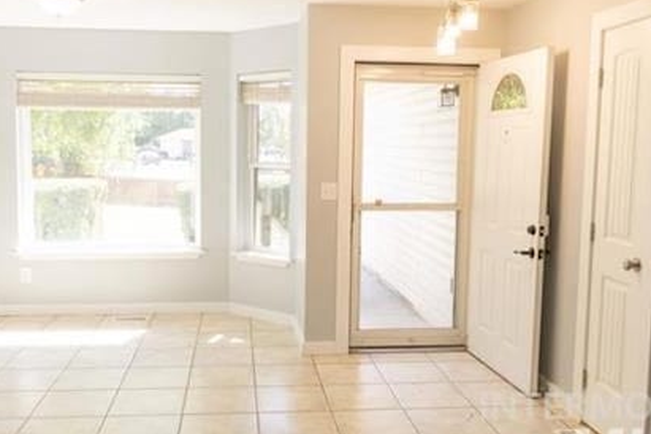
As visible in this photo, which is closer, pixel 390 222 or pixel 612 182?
pixel 612 182

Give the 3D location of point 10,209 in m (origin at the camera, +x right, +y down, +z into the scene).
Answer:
(-2.67, -0.06, 5.32)

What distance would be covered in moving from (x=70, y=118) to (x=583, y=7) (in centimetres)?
406

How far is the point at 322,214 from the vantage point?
14.6 ft

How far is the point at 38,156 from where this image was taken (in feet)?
17.8

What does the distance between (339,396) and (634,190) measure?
76.8 inches

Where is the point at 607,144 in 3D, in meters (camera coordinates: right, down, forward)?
(1.39, -0.36, 3.25)

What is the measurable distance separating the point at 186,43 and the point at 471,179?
2617 mm

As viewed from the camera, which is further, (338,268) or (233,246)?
(233,246)

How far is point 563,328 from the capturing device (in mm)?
3754

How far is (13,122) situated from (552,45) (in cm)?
417

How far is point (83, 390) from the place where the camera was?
381 cm

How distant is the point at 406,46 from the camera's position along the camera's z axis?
4393mm

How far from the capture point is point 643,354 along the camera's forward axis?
9.72ft

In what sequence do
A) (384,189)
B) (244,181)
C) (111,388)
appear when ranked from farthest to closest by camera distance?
(244,181) → (384,189) → (111,388)

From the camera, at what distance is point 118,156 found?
5.52 meters

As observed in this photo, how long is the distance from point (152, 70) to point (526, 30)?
9.78 ft

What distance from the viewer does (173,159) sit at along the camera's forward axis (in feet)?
18.4

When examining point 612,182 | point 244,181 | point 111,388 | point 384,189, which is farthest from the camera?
point 244,181

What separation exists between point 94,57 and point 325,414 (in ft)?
11.6

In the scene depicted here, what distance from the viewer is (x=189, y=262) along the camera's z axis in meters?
5.60

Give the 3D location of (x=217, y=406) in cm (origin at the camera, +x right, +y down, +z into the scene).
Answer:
(-61, 107, 361)

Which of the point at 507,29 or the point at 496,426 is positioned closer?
the point at 496,426
